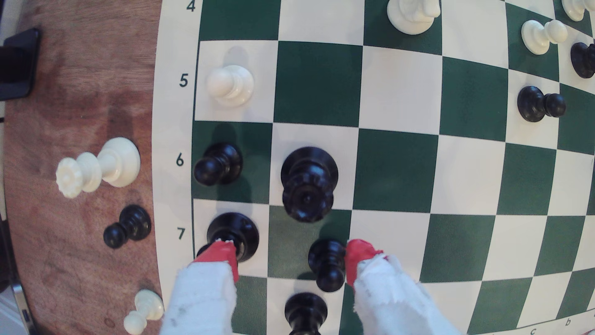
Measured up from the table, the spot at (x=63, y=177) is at 5 cm.
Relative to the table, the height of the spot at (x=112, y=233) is 3 cm.
